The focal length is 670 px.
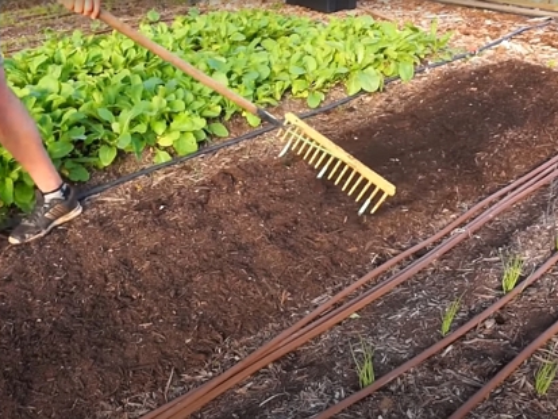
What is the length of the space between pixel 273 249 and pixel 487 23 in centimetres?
402

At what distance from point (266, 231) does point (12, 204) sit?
3.99 feet

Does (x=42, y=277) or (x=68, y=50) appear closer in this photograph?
(x=42, y=277)

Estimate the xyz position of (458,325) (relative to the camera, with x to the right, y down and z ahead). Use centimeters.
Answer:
(65, 42, 247)

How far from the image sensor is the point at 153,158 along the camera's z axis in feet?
11.6

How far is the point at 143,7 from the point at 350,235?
4476 mm

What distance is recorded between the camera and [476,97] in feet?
14.1

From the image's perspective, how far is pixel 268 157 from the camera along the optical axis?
3.59 meters

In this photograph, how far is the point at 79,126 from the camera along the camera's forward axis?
3496 millimetres

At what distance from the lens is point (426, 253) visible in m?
2.88

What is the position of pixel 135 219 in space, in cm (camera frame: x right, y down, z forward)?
(-65, 5, 301)

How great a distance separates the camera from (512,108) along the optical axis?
13.6 feet

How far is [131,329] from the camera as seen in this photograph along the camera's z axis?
2381mm

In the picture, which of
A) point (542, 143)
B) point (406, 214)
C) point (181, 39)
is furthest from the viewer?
point (181, 39)

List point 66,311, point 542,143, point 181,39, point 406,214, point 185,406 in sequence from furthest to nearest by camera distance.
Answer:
point 181,39 > point 542,143 > point 406,214 > point 66,311 > point 185,406

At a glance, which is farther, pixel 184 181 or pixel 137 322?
pixel 184 181

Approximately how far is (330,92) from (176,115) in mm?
1239

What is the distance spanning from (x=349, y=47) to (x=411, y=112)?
79cm

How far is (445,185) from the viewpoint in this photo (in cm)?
336

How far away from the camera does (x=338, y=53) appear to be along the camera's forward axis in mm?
4575

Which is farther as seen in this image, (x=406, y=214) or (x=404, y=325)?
(x=406, y=214)

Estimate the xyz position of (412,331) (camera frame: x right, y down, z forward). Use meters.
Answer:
(0.48, 0.44, 2.43)

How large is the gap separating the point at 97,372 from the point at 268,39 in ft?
10.5
